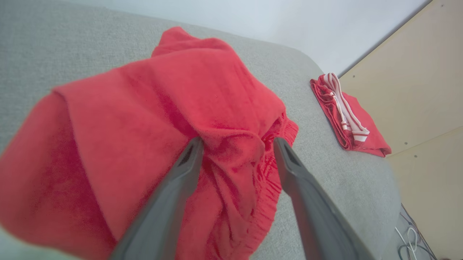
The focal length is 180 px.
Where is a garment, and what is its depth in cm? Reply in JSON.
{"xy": [359, 135], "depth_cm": 29.2}
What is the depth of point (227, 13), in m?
0.48
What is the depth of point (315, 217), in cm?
6.2
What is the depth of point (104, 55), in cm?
17.5
